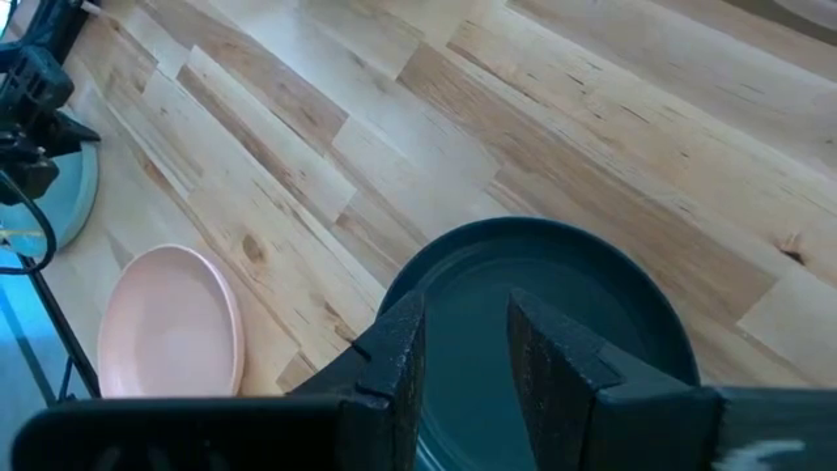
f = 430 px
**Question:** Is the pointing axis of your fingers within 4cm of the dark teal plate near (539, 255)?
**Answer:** No

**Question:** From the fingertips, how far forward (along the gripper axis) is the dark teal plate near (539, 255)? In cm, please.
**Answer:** 15.6cm

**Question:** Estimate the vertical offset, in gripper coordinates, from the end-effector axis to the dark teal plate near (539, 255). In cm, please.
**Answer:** Down: 5.2cm

